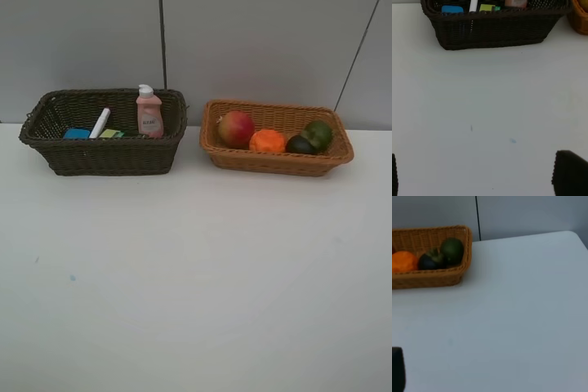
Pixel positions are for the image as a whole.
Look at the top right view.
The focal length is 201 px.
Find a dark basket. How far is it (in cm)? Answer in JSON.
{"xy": [495, 28], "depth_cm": 46.9}
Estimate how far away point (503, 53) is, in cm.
52.1
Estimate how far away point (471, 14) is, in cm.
42.1
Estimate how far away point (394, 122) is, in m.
0.398
